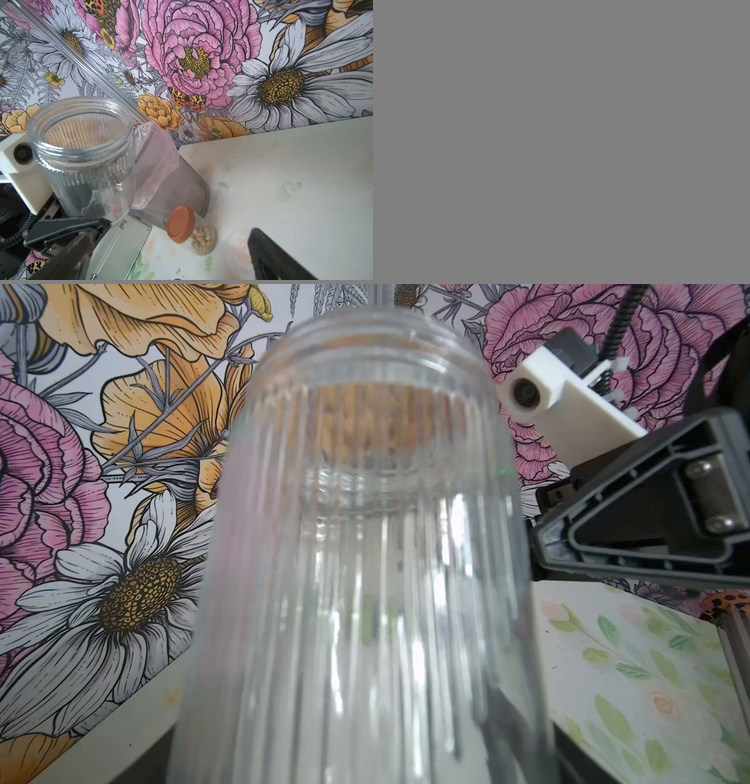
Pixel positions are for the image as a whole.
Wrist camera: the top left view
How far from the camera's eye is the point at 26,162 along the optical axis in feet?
0.48

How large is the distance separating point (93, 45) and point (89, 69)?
139 mm

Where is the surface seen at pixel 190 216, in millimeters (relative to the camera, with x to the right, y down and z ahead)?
(7, 173, 375)

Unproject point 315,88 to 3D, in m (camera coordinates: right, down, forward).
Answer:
(0.281, -0.105, 0.380)

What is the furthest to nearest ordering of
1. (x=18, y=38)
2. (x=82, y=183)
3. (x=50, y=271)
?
(x=18, y=38) > (x=82, y=183) > (x=50, y=271)

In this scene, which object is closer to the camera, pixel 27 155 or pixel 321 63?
pixel 27 155

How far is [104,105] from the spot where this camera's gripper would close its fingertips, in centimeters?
11.6

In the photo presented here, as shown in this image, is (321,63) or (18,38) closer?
(321,63)

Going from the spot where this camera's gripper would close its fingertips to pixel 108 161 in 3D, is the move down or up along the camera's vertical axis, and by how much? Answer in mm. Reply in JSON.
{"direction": "up", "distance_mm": 39}

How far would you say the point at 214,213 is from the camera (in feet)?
1.54

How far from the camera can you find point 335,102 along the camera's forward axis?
15.20 inches

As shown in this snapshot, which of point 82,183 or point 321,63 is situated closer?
point 82,183

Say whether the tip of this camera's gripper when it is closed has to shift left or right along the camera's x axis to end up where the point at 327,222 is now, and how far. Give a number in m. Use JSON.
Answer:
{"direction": "right", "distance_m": 0.257}

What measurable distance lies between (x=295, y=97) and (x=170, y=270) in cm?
55.1

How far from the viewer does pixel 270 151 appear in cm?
47.3

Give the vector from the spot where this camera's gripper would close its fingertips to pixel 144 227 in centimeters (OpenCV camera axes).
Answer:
(-16.0, 27.2, 50.8)

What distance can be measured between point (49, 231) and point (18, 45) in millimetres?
823

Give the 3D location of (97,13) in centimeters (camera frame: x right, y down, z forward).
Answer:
(-28.5, -37.2, 48.4)

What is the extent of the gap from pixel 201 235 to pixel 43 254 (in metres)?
0.32

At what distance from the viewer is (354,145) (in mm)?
350

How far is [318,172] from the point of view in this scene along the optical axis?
0.36 meters

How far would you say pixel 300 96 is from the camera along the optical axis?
0.41 metres

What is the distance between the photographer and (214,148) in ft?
2.18

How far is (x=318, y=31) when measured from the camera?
30.7 centimetres

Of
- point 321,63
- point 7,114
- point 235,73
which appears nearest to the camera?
point 321,63

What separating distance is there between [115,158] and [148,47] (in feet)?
1.57

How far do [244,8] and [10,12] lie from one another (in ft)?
2.86
